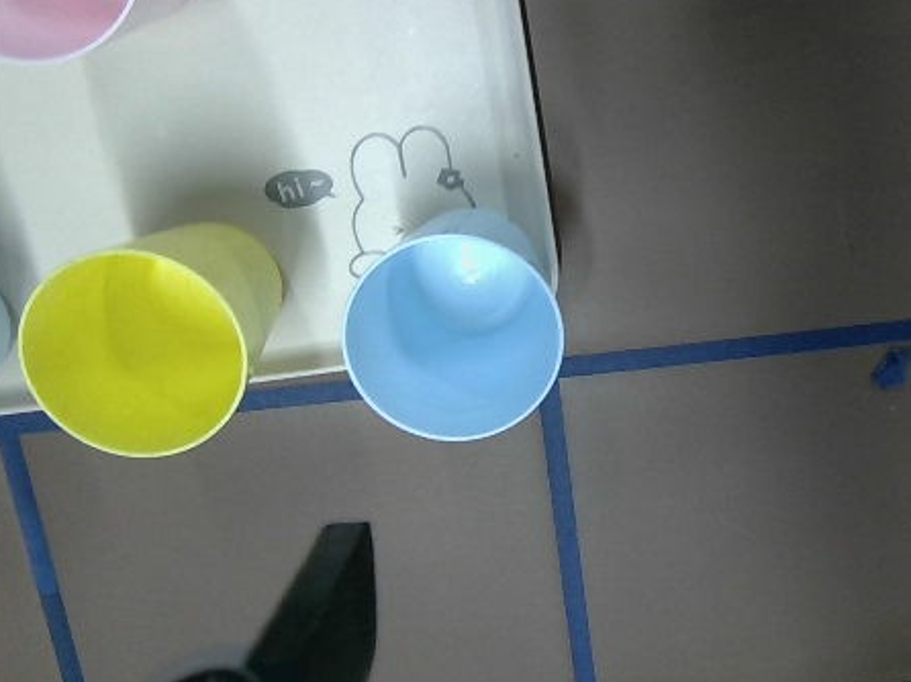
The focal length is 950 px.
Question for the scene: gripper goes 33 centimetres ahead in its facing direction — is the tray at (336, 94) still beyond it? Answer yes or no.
No.
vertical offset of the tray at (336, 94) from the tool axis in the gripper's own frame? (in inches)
Move 3.0 inches up.
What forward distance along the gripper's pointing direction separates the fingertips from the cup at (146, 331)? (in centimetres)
Approximately 21.6 centimetres.
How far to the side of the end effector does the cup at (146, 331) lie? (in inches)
Roughly 7.7 inches left for the cup at (146, 331).
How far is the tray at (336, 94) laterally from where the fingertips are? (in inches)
Looks like 4.8 inches left.
